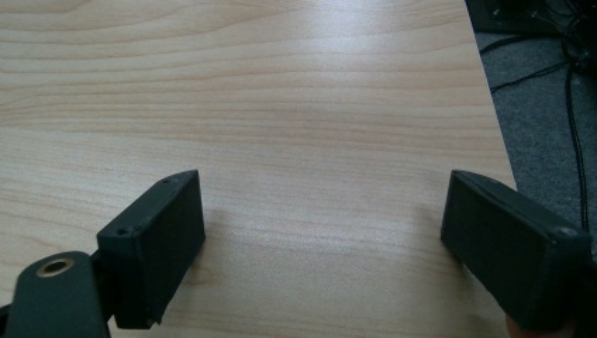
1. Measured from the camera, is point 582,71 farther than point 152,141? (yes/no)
yes
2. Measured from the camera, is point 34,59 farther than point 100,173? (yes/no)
yes
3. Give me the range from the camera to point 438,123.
~124 millimeters
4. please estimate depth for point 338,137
~120 millimeters
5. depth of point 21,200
~108 millimeters
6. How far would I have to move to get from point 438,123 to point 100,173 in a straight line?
~132 millimeters
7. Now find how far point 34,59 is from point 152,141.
~80 millimeters
